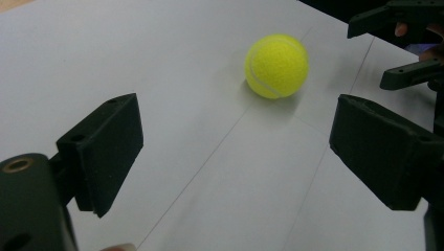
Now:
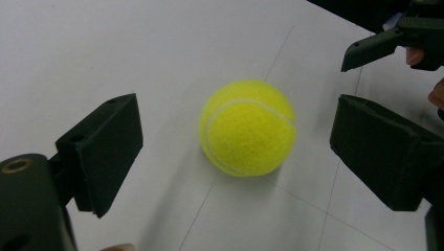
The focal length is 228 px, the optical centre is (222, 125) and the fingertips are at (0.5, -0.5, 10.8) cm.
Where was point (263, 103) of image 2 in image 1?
[288, 41]
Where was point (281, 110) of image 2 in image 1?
[299, 47]
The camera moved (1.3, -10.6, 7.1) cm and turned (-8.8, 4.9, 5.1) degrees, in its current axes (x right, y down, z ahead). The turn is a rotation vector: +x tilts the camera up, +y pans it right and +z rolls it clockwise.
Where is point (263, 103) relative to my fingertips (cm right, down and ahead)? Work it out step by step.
Same point in image 1: (288, 41)
Lens distortion: small
Corrected for the turn = (288, 41) rotated by (8.8, -4.9, -5.1) degrees = (262, -4)
Shift in y = -4 - 103 = -107 px
Pixels from centre = -4 - 125 = -129 px
Depth = (focal length * move down - pixels from centre * move ahead) / shift = (228 * (-10.6) - (-129) * 7.1) / (-107) = (-2416.8 - (-915.9)) / (-107) = -1500.9 / (-107) = 14.0 cm
Right of the camera = (x - centre x) * depth / focal length = (263 - 222) * 14.0 / 228 = 2.5 cm
Down from the camera = (y - centre y) * depth / focal length = (103 - 125) * 14.0 / 228 = -1.4 cm
From the fingertips = (right, down, depth) - fingertips = (2.5, -1.4, 14.0) - (0.5, -0.5, 10.8) = (2.0, -0.9, 3.2) cm
Between the fingers? no
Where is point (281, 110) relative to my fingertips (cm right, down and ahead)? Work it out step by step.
Same point in image 1: (299, 47)
Lens distortion: small
Corrected for the turn = (299, 47) rotated by (8.8, -4.9, -5.1) degrees = (273, 2)
Shift in y = 2 - 110 = -108 px
Pixels from centre = 2 - 125 = -123 px
Depth = (focal length * move down - pixels from centre * move ahead) / shift = (228 * (-10.6) - (-123) * 7.1) / (-108) = (-2416.8 - (-873.3)) / (-108) = -1543.5 / (-108) = 14.3 cm
Right of the camera = (x - centre x) * depth / focal length = (281 - 222) * 14.3 / 228 = 3.7 cm
Down from the camera = (y - centre y) * depth / focal length = (110 - 125) * 14.3 / 228 = -0.9 cm
From the fingertips = (right, down, depth) - fingertips = (3.7, -0.9, 14.3) - (0.5, -0.5, 10.8) = (3.2, -0.4, 3.5) cm
Between the fingers? no
